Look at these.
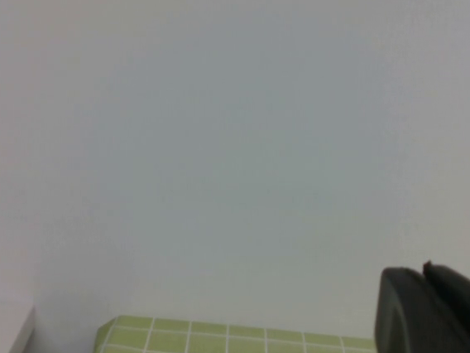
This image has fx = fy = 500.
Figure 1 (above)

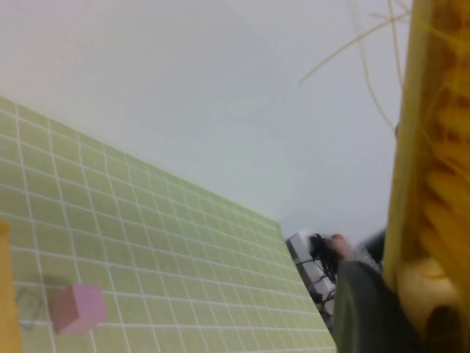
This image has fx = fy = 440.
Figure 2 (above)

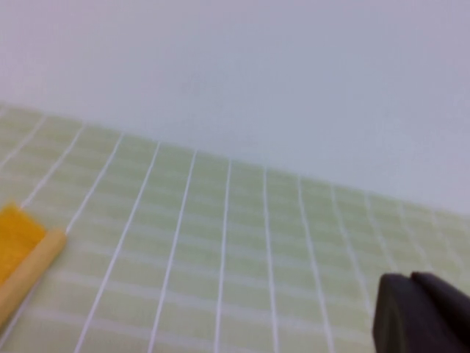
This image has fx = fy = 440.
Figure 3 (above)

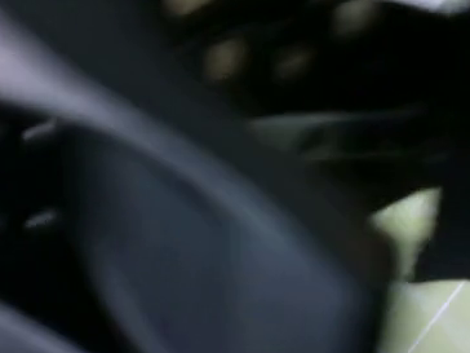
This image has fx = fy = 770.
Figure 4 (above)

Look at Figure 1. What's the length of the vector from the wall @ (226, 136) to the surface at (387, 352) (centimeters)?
47.3 centimetres.
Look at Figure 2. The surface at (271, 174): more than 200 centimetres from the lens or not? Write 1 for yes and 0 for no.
0
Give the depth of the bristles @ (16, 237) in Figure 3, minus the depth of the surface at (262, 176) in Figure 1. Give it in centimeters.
-22.2 centimetres.
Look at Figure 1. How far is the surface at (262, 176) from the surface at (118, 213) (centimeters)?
18.0 centimetres.
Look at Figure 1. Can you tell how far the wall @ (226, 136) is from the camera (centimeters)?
57.1 centimetres.
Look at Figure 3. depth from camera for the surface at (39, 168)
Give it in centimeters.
43.8 centimetres.
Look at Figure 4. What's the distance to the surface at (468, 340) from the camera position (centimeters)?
42.5 centimetres.
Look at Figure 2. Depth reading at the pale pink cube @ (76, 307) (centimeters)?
44.7 centimetres.
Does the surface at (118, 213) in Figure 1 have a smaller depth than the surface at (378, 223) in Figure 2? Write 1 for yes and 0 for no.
1
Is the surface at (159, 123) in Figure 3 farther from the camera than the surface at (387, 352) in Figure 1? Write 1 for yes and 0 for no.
1
